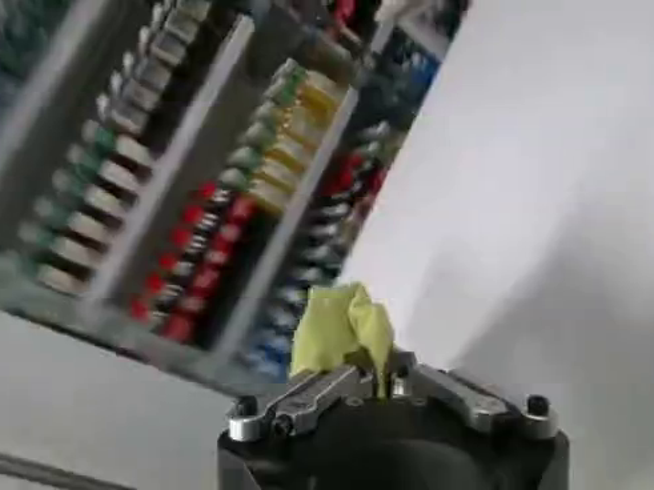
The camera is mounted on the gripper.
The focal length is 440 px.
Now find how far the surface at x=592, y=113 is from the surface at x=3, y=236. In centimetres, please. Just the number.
151.6

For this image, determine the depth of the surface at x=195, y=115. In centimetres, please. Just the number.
118.9

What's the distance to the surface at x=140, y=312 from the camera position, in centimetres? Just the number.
118.6

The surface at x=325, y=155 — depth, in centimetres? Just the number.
128.6

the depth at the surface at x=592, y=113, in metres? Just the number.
0.326

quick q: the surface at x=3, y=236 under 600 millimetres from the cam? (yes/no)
No.

